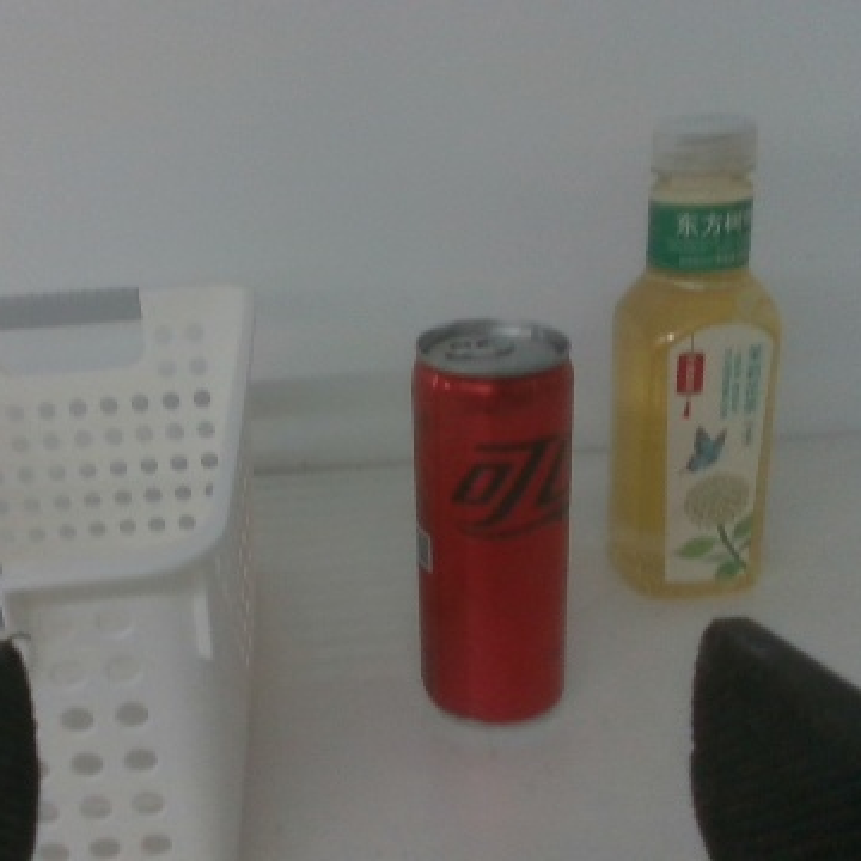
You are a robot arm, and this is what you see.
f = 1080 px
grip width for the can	5.4 centimetres
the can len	15.6 centimetres
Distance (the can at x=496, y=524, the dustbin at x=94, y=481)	23.1 centimetres
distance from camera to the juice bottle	45.9 centimetres
